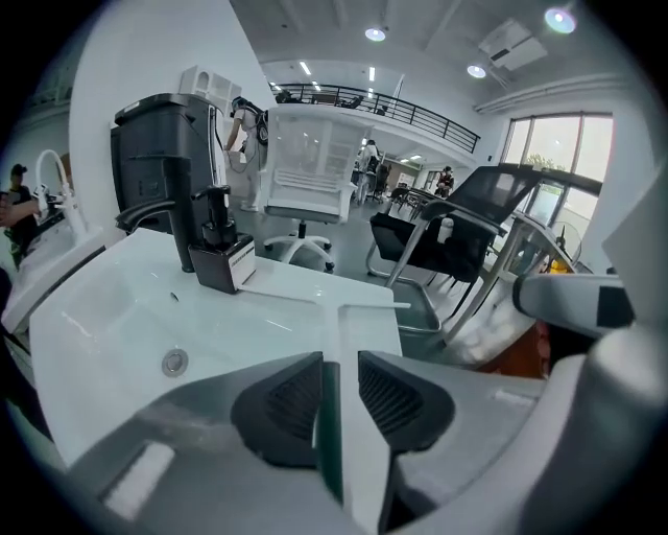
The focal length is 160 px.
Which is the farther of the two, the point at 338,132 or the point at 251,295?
the point at 338,132

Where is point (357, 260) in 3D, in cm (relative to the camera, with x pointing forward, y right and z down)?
(124.4, 16.9, -7.1)

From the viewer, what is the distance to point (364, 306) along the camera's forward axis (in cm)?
22.3

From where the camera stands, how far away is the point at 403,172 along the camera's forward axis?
14.528 feet

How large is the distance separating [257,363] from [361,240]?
1.548 metres

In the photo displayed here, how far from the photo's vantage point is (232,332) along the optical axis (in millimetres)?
154

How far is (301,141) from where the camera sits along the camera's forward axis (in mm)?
584

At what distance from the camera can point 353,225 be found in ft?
6.495

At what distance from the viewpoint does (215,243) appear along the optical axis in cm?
16.4

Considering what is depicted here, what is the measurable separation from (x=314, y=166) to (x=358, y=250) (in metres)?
0.847

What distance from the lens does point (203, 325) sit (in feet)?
0.492

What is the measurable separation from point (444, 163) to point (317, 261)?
574.7 centimetres

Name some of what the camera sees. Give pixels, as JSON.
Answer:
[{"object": "worktop", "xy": [116, 325]}]

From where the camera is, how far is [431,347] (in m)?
0.694

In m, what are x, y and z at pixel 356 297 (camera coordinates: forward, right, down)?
(0.232, 0.030, 0.041)

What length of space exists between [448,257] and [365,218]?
196.3cm

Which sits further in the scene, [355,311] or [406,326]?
[406,326]

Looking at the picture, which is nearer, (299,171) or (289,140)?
(289,140)
